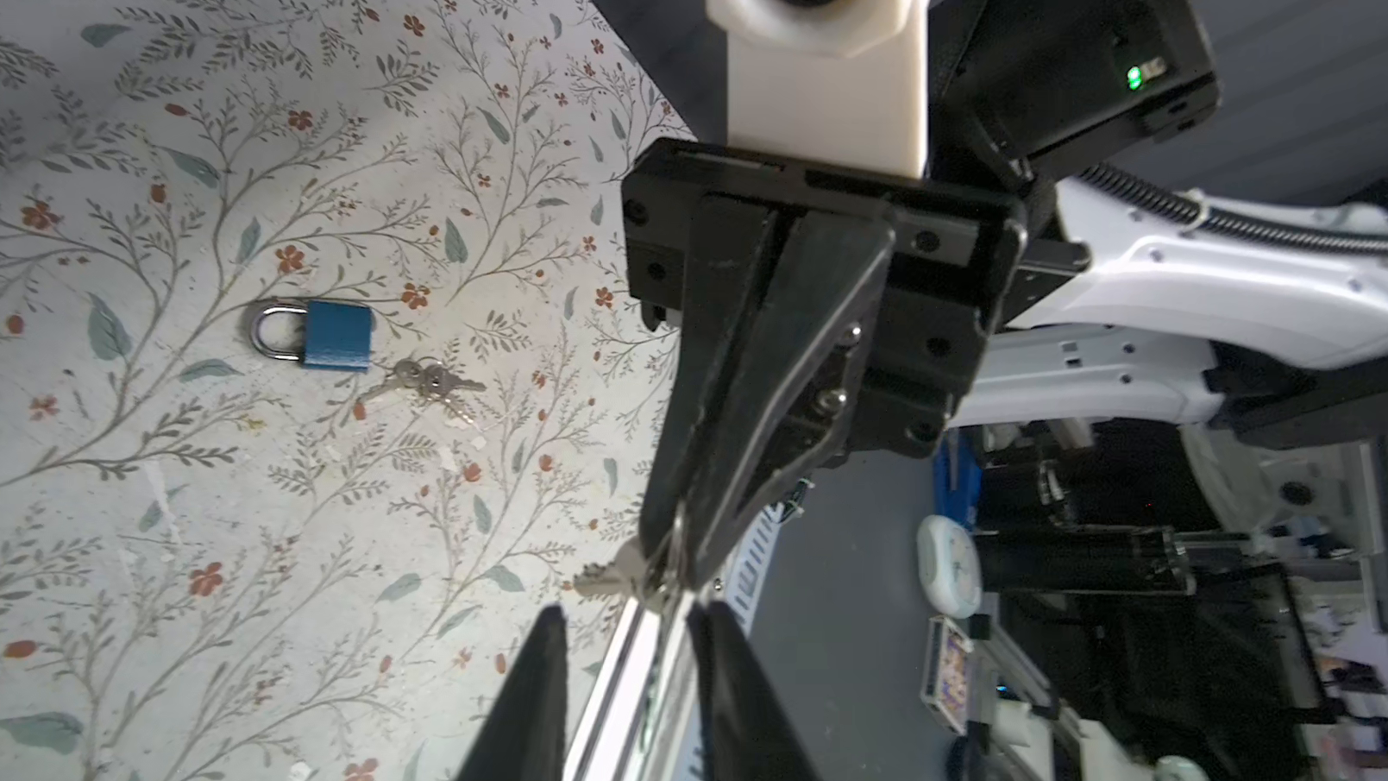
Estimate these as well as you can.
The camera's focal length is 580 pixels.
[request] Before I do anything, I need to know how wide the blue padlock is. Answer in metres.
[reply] Roughly 0.036 m.
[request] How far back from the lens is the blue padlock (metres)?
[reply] Roughly 0.338 m.
